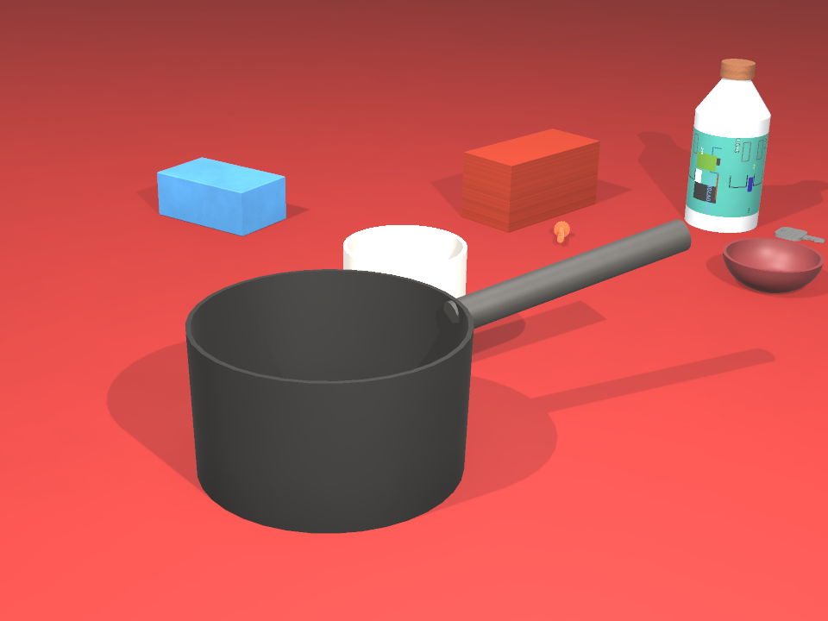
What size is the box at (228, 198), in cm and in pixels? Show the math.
True span ≈ 12.0 cm
Edges: (157, 182), (284, 211)
Apparent span = √((284 − 157)² + (211 − 182)²) = 130 px
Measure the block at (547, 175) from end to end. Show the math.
True span ≈ 14.1 cm
Edges: (462, 198), (598, 162)
Apparent span = √((598 − 462)² + (198 − 162)²) = 141 px
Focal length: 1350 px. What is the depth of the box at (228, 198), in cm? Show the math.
Depth = focal length × true span / apparent span = 1350 × 12.0 / 130 = 124.6 cm
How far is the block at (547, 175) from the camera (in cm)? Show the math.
Depth = focal length × true span / apparent span = 1350 × 14.1 / 141 = 135.0 cm
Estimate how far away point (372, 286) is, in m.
0.87
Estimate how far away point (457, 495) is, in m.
0.80
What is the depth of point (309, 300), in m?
0.88
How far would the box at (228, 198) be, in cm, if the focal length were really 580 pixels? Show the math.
Depth = focal length × true span / apparent span = 580 × 12.0 / 130 = 53.5 cm
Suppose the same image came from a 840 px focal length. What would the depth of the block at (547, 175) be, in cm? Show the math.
Depth = focal length × true span / apparent span = 840 × 14.1 / 141 = 84.0 cm
